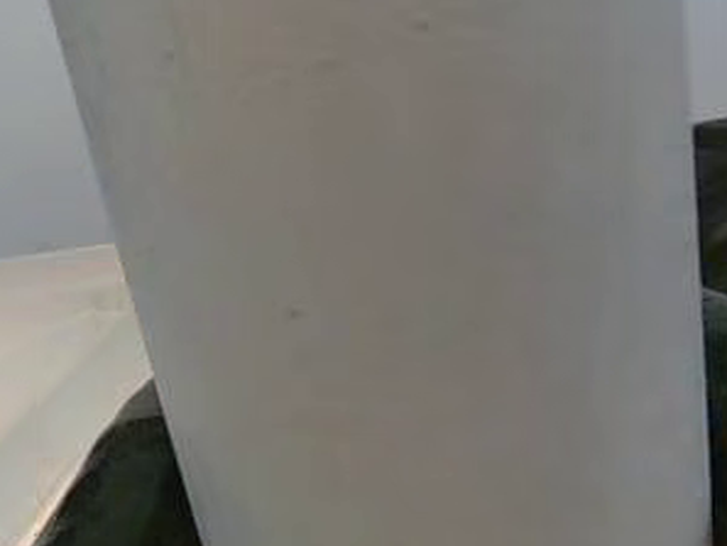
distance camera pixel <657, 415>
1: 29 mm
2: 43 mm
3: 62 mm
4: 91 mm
3
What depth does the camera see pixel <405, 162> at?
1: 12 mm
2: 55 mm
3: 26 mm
2
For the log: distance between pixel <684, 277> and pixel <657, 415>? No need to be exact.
9 mm
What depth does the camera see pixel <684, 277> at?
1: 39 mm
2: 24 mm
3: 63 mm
3
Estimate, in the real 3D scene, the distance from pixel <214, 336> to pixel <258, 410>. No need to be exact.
5 mm
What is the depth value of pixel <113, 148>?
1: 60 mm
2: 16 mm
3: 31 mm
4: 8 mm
1
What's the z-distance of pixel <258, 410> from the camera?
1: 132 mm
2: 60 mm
2
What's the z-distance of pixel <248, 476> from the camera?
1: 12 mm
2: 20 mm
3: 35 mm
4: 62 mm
4
